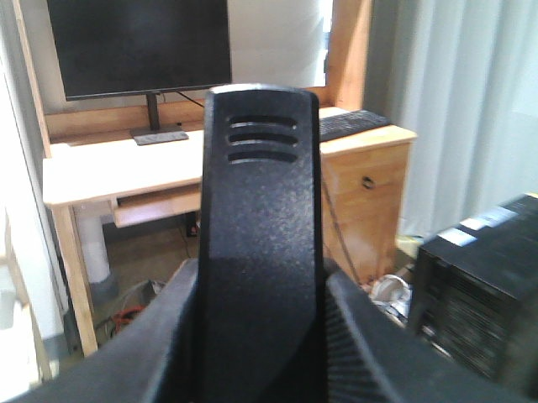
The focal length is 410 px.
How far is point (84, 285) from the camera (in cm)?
111.5
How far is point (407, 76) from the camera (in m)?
1.916
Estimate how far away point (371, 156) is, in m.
1.376
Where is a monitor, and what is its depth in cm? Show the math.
Pixel: (139, 46)
Opposite edges: (59, 65), (230, 65)
Size in pixels = 230 - 59 = 171 px
Actual size: about 51.6 cm
Depth = focal length * actual size / size in pixels = 410 * 51.6 / 171 = 123.7 cm
